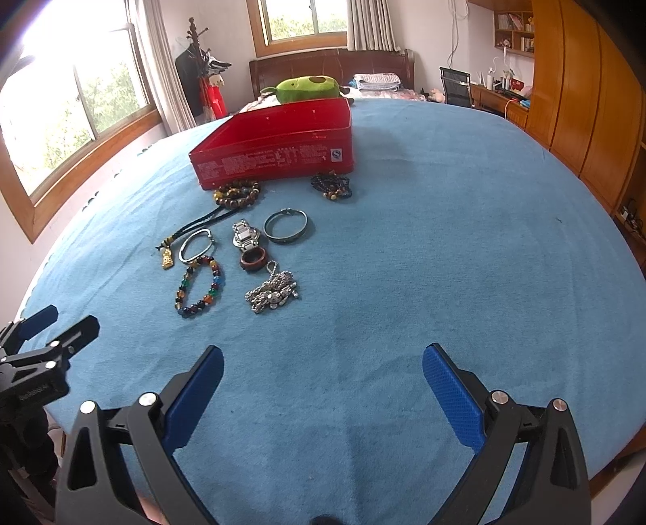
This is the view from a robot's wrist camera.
pixel x=422, y=472 depth from viewpoint: 0.115 m
pixel x=342, y=167 vs pixel x=483, y=95 closest: Pixel x=342, y=167
depth order pixel x=206, y=371 vs pixel x=247, y=158 - farther: Pixel x=247, y=158
pixel x=347, y=145 depth estimate: 0.297 m
pixel x=286, y=346 depth from viewpoint: 0.185 m
pixel x=347, y=145 to pixel x=483, y=95 straight line: 2.674 m
